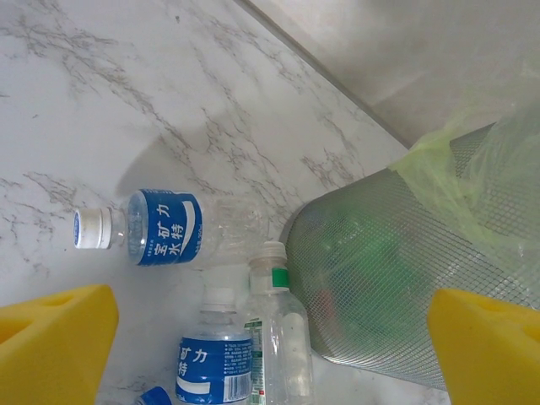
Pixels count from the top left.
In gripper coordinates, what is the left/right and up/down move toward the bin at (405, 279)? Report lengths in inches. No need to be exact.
right 4 inches, then down 4 inches

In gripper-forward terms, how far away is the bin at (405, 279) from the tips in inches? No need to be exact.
5 inches

